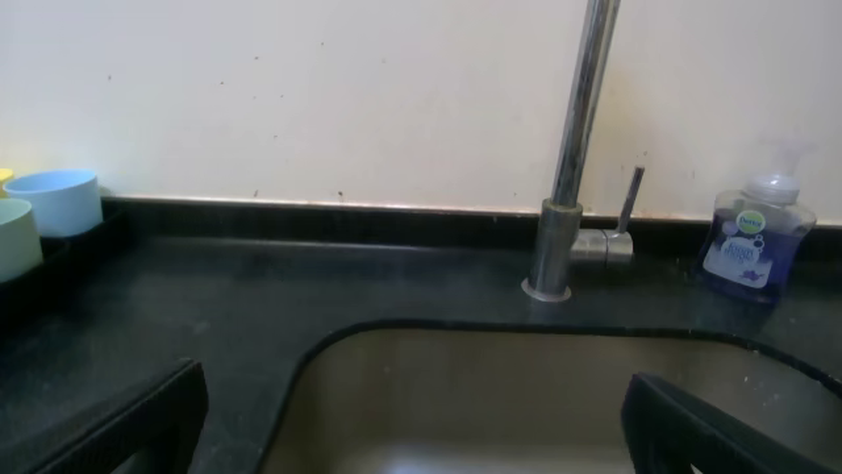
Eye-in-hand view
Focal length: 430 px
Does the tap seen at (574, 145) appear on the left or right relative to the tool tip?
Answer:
Right
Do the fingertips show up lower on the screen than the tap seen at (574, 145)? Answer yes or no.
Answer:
Yes
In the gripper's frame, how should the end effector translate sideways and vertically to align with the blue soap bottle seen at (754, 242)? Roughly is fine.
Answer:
32 centimetres to the right, 12 centimetres down
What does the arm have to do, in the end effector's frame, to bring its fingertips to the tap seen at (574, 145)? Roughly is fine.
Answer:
13 centimetres to the right, 3 centimetres down, 29 centimetres forward
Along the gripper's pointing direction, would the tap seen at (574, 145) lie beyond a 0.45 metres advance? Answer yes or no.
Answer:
No
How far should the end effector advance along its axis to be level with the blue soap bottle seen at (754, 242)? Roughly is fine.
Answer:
29 centimetres
